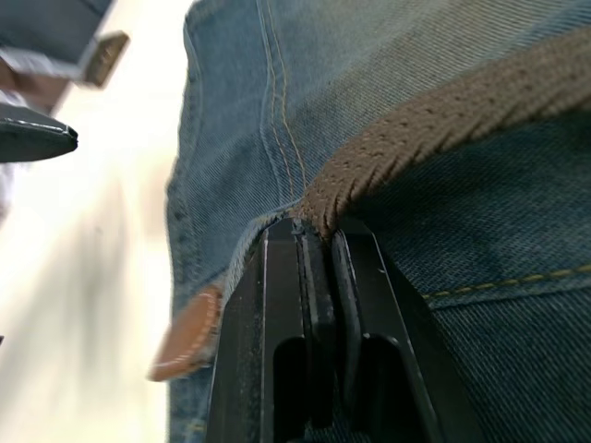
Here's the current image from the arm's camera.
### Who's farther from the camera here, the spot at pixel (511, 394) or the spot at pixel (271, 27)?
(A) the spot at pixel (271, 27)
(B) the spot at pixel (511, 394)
A

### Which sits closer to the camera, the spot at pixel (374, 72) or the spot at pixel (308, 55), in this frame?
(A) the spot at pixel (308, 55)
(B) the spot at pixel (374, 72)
B

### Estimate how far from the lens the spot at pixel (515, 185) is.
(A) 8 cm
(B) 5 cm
A

